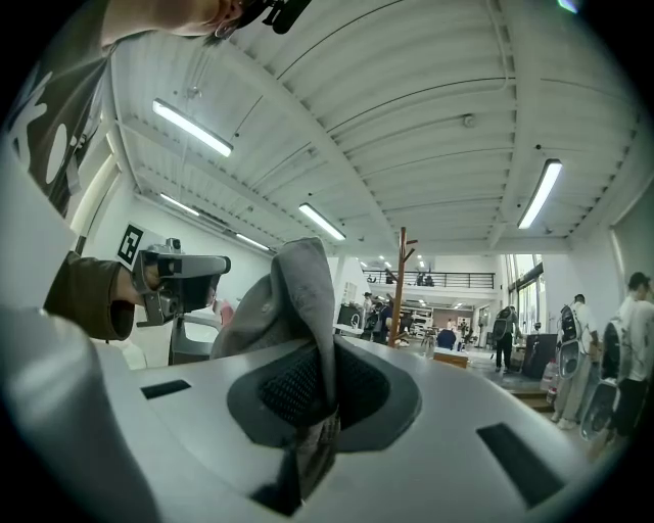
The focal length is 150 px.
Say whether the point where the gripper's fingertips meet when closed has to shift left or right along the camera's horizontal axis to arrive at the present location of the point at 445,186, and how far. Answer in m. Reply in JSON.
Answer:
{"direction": "right", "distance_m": 1.542}

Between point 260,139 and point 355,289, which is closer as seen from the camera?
point 260,139

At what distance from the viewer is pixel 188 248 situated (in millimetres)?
3862

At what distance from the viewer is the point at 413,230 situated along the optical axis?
9.129 feet

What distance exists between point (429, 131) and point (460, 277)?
20.203 ft

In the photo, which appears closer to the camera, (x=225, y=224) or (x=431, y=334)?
(x=225, y=224)

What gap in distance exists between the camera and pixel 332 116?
1214 millimetres

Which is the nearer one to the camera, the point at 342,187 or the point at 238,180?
the point at 342,187

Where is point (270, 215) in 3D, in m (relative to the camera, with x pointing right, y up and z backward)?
(-1.389, 1.088, -3.534)

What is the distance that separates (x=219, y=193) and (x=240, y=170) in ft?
4.305

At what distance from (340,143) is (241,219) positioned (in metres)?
3.740

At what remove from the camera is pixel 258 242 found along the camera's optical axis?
486.6 centimetres

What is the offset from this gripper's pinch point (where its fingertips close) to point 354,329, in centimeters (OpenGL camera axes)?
(60.3, -152.0, -318.1)

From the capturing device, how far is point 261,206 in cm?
295.8

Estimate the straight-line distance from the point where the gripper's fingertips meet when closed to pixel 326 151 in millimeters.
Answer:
1817

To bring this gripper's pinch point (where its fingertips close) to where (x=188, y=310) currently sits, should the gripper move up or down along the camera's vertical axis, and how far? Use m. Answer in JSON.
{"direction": "down", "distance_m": 0.039}

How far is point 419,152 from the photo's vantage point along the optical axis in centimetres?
133.3

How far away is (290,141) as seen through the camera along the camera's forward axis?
157.6 centimetres

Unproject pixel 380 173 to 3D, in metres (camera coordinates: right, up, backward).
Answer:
(0.679, 1.115, -1.774)

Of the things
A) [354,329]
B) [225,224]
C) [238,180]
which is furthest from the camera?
[225,224]

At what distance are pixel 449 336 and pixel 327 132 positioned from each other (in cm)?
434.3

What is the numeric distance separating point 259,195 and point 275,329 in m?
3.331

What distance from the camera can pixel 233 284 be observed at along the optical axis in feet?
16.009

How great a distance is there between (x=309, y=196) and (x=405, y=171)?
1613 mm

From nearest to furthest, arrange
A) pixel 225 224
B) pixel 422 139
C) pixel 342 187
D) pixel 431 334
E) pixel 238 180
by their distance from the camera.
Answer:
1. pixel 422 139
2. pixel 342 187
3. pixel 238 180
4. pixel 225 224
5. pixel 431 334

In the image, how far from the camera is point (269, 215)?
355.1 cm

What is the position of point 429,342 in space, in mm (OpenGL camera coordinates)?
(3633, -2957, -4530)
